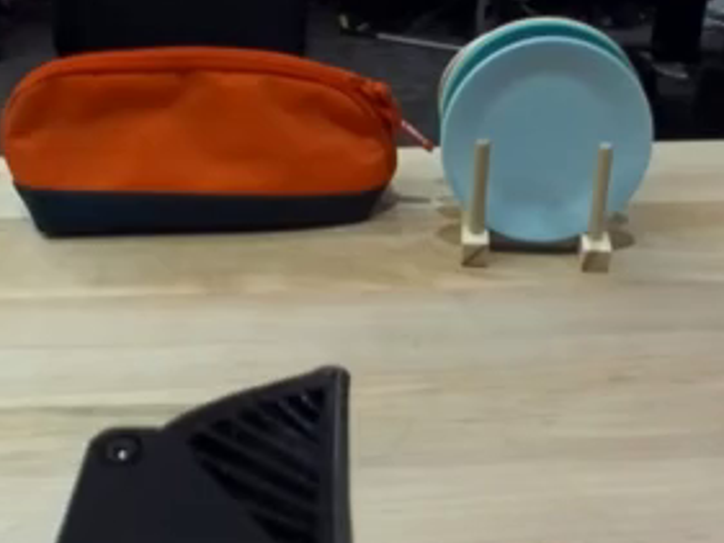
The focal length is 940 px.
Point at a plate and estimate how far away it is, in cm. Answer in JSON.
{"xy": [552, 99], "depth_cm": 50.4}
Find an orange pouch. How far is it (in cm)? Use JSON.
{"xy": [186, 137], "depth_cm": 54.9}
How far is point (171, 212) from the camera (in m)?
0.57
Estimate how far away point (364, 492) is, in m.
0.40
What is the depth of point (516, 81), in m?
0.50
